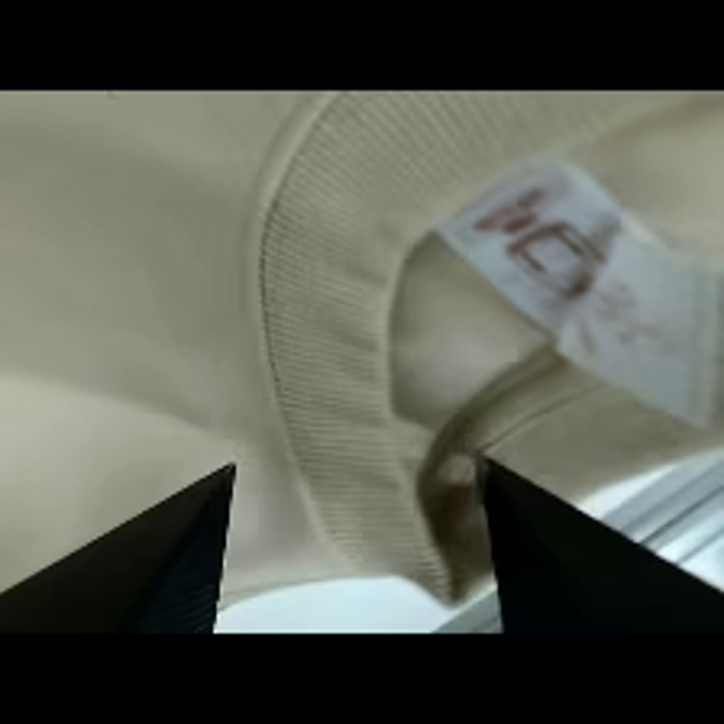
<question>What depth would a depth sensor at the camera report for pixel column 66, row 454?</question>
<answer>22.3 centimeters</answer>
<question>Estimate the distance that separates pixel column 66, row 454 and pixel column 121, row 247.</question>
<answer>6.2 centimeters</answer>
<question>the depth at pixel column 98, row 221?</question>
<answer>20.5 centimeters</answer>
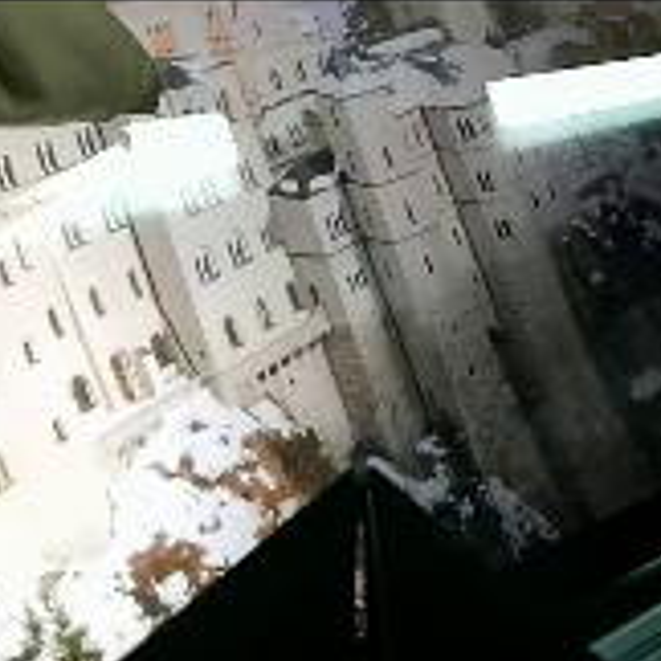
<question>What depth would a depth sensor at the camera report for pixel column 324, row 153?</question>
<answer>53.7 centimeters</answer>
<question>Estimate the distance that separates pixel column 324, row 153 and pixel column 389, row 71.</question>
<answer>7.5 centimeters</answer>
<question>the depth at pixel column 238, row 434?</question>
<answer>47.5 centimeters</answer>
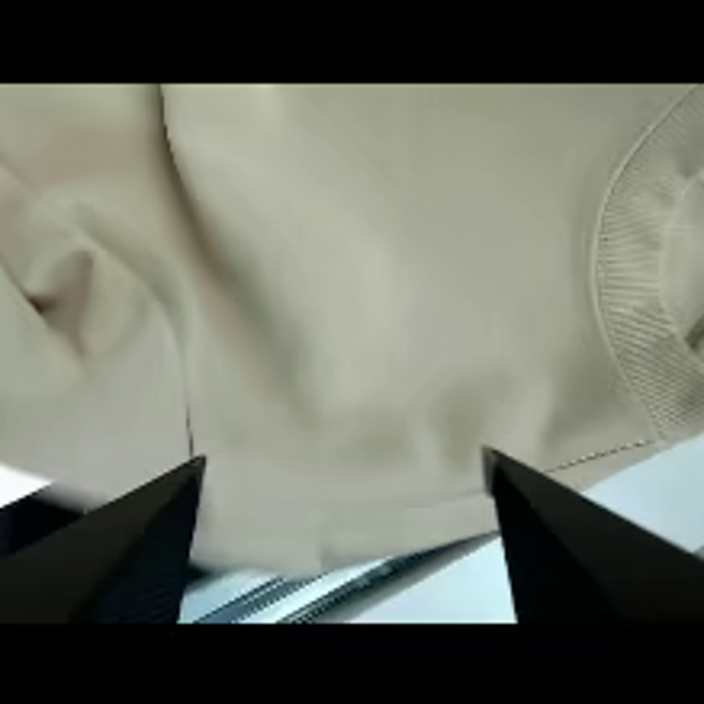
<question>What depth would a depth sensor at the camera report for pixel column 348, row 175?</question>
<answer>29.5 centimeters</answer>
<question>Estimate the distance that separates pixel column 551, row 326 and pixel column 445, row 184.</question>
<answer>7.6 centimeters</answer>
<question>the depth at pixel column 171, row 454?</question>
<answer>29.6 centimeters</answer>
